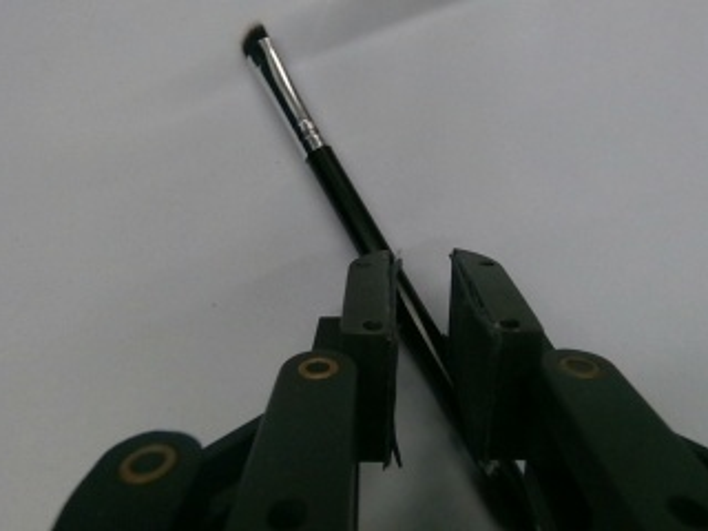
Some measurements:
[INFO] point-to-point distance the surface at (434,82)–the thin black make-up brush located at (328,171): 0.041 m.
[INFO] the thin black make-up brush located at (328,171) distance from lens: 0.126 m.
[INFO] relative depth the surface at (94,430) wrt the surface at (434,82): -0.026 m.
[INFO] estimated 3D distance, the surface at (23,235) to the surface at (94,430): 0.056 m.
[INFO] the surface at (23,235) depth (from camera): 0.128 m.
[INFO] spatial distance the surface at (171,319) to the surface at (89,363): 0.021 m.
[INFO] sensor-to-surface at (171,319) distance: 0.117 m.
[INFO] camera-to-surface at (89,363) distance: 0.115 m.
